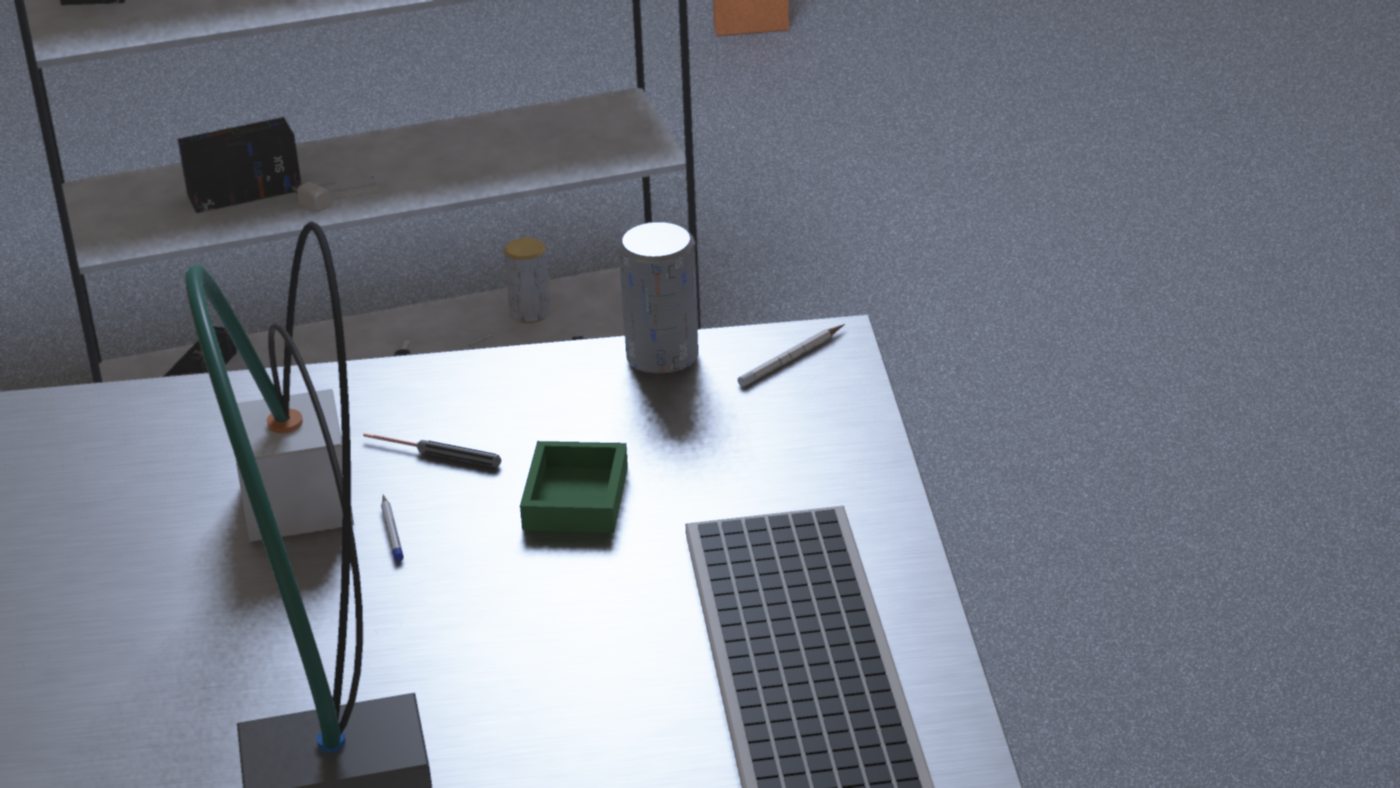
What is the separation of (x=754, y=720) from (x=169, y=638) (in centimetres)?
46.8

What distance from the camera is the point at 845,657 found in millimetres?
1768

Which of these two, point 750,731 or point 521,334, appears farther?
point 521,334

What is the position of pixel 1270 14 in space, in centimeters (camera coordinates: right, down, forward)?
(111.2, -74.0, 467.5)

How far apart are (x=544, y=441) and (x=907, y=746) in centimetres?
47.2

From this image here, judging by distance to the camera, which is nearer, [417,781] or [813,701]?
[417,781]

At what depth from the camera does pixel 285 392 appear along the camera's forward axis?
6.300 feet

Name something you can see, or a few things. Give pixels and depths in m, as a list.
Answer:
- pencil [787,356]: 2.135 m
- screwdriver [447,451]: 2.026 m

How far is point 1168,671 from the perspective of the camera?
9.984ft

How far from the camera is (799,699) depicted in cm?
173.1

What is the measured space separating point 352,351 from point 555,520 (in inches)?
73.21

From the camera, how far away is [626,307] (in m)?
2.108

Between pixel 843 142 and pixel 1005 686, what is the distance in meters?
1.508

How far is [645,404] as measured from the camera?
82.38 inches

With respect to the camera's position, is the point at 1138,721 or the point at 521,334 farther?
the point at 521,334

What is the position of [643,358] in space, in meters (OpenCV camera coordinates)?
(-0.050, -0.031, 2.122)

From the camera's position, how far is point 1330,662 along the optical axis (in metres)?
3.046

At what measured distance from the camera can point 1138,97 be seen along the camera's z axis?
4.396 metres
